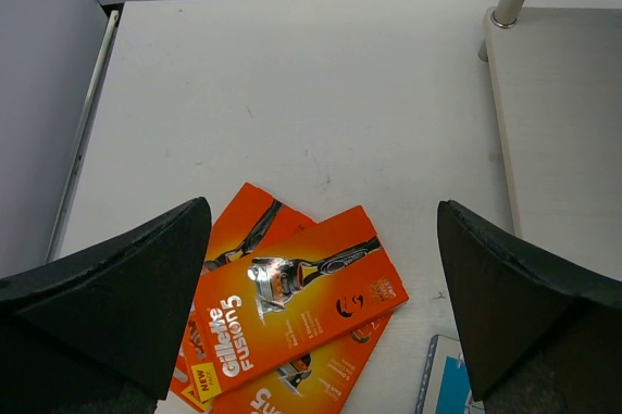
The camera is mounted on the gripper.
With respect to the gripper tips, the lateral displacement of the orange razor box near (311, 288) is 0.8 inches to the left.
From where the picture was taken, the orange razor box near (311, 288) is about 15.1 inches away.
